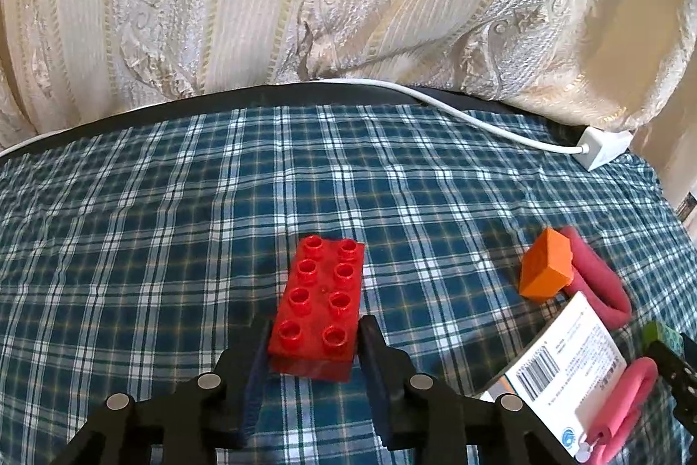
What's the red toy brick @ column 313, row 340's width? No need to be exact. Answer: 0.03 m
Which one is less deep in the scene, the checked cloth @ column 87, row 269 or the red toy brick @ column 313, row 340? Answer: the red toy brick
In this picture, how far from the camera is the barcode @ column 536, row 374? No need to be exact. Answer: 0.10 m
